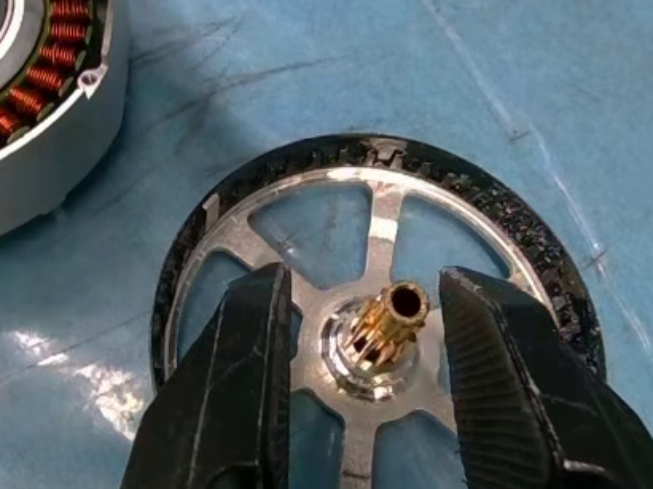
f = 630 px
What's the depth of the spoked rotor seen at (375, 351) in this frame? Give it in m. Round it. Around 0.11 m.
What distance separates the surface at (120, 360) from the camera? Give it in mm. The depth is 121 mm.
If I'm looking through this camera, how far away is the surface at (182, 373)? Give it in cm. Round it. About 7 cm.
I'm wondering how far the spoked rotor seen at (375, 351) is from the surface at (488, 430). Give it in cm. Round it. Best guess: 3 cm.
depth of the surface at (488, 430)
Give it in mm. The depth is 79 mm.
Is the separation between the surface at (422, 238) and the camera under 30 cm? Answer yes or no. yes
